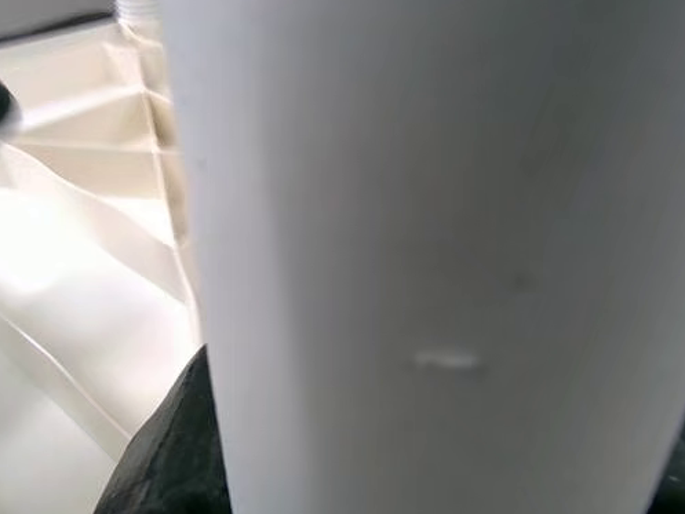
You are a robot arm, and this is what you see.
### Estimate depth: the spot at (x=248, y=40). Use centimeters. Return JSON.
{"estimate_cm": 4.9}

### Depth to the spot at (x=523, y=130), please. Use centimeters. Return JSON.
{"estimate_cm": 4.6}

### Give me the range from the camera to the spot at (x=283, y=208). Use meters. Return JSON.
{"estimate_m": 0.053}

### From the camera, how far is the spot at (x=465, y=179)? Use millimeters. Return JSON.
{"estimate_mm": 48}

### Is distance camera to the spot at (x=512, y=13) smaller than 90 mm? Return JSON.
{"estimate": true}

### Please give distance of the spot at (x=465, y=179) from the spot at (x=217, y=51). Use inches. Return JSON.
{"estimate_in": 1.0}

